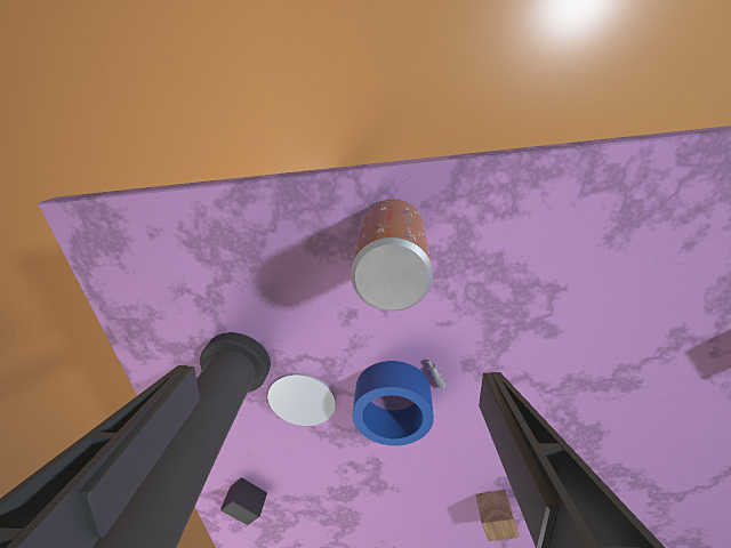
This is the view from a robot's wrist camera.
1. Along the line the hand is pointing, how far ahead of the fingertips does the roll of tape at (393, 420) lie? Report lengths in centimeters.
32 cm
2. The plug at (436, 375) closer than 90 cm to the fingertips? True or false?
true
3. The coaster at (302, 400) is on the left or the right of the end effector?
left
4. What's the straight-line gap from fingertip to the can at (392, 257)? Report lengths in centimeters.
18 cm
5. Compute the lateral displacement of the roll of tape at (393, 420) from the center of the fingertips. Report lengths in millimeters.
right 39 mm
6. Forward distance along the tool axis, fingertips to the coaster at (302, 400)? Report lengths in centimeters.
34 cm
